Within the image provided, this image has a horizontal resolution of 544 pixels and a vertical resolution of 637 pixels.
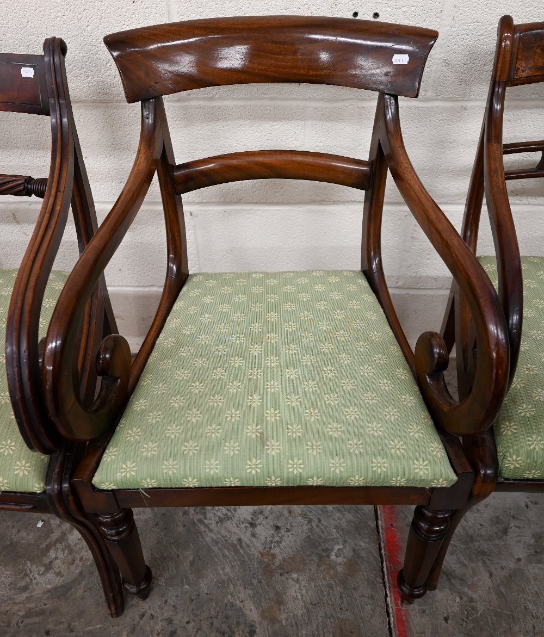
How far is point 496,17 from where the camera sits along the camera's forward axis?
85 centimetres

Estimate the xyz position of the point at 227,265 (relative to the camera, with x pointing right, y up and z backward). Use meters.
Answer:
(-0.11, 0.13, -1.18)

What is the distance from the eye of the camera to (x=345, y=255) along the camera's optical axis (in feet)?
3.81

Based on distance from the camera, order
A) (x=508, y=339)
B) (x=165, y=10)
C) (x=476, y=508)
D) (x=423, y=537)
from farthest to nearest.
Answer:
(x=476, y=508) → (x=165, y=10) → (x=423, y=537) → (x=508, y=339)

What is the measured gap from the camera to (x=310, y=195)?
1.06m

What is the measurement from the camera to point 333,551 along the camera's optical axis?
3.19 ft

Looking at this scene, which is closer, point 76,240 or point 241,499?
point 241,499

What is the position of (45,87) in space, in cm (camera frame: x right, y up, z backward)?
(-35, 35, -74)

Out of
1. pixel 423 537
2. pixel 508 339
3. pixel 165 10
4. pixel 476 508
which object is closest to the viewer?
pixel 508 339

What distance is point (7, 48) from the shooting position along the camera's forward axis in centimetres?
90

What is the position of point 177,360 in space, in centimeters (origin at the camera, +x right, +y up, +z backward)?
(-14, -6, -71)

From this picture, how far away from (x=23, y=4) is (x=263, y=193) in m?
0.54

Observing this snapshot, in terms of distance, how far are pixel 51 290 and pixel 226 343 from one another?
33 centimetres

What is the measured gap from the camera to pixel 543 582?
3.02ft

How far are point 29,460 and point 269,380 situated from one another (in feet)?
1.05

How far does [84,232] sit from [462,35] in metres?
0.75

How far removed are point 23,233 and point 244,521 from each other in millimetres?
828

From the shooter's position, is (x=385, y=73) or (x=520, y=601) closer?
(x=385, y=73)

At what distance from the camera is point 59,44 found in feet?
2.36

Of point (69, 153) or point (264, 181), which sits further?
point (264, 181)

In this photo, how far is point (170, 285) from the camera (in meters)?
0.87

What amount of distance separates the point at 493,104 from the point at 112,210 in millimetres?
612

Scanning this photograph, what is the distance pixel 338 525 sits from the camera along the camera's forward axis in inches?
39.9
